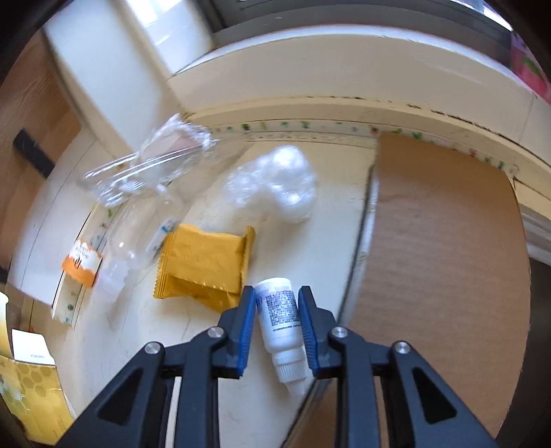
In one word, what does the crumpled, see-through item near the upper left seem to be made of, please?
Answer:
Plastic
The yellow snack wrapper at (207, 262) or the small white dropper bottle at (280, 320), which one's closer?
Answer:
Closer: the small white dropper bottle
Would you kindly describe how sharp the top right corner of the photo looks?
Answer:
Somewhat blurry and out of focus.
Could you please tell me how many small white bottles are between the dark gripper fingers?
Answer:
There is one small white bottle between the gripper fingers.
